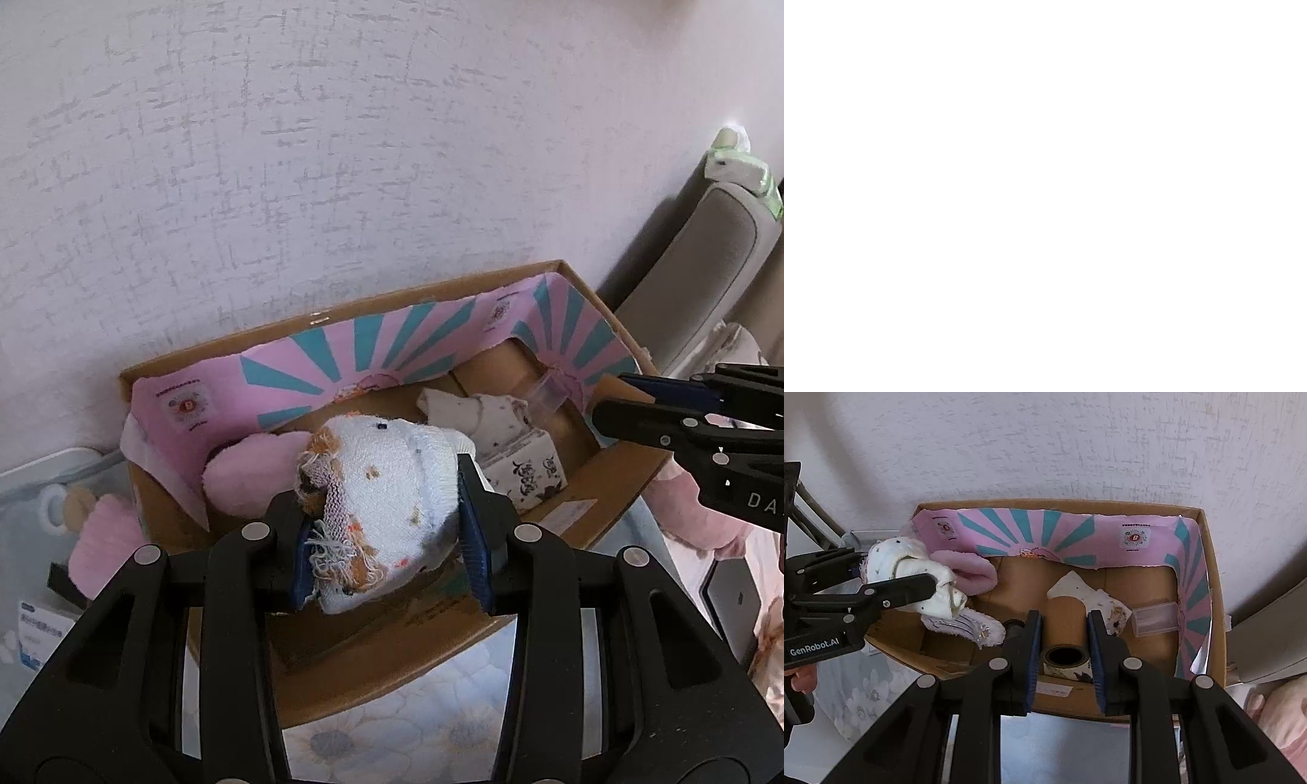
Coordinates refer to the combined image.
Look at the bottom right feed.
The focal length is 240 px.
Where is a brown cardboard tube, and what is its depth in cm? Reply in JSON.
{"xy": [1064, 626], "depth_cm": 10.9}
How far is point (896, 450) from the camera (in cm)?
20.3
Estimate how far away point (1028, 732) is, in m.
0.194
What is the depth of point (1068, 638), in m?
0.105
